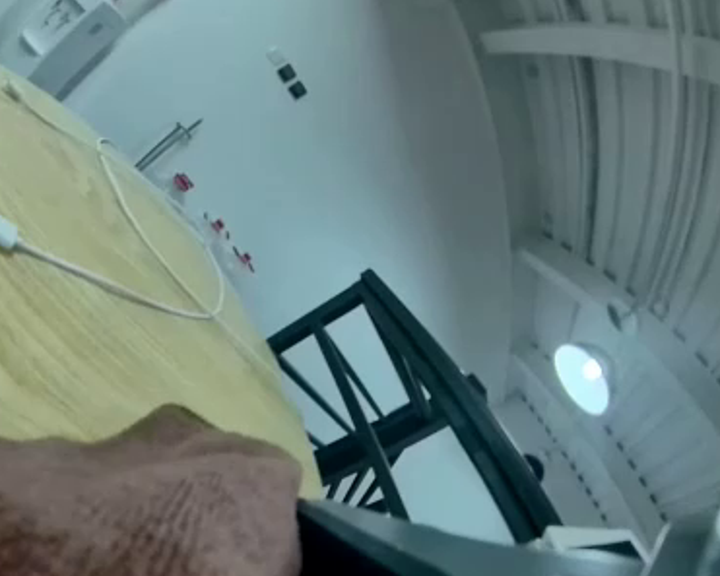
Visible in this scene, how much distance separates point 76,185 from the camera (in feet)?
0.52

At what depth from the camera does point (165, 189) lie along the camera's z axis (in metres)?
1.44

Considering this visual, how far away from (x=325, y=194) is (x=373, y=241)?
0.51 meters

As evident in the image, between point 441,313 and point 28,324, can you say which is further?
point 441,313

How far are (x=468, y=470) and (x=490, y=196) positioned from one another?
145.32 inches

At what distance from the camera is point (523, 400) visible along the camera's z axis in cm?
450.5

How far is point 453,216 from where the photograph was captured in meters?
2.40

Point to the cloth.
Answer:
[94, 542]

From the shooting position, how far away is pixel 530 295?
328.9 cm

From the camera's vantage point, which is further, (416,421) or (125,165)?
(416,421)

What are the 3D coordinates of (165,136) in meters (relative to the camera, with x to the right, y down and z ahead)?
(-1.003, -0.916, 1.365)

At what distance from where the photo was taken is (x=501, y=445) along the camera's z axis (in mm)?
446

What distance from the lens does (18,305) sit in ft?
0.23

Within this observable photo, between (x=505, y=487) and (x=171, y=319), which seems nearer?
(x=171, y=319)

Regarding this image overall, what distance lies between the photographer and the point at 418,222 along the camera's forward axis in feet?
7.57

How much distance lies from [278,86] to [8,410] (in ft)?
6.30

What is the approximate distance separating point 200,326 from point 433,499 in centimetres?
477.1

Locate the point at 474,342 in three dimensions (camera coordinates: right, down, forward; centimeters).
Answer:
(131.4, 57.3, 335.9)
